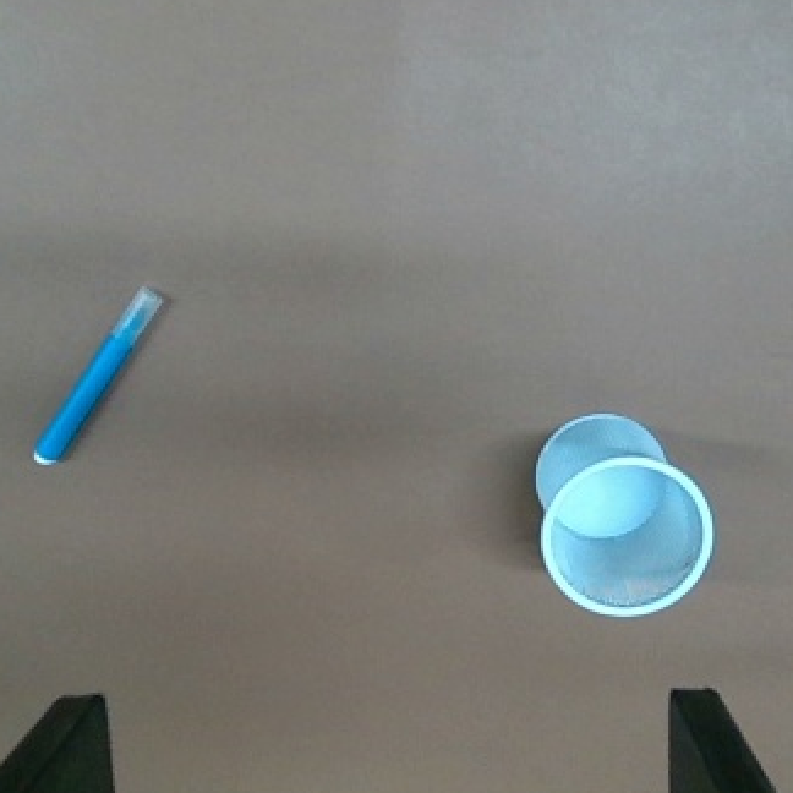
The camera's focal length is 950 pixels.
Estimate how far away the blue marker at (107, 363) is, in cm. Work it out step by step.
Actual size ≈ 13.2 cm
Edges: (41, 465), (154, 293)
Size in pixels = √((154 - 41)² + (465 - 293)²) = 206 px
Distance = focal length × actual size / size in pixels = 950 × 13.2 / 206 = 60.9 cm
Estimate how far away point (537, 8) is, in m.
0.535
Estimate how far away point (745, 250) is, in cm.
55.8
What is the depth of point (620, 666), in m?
0.618
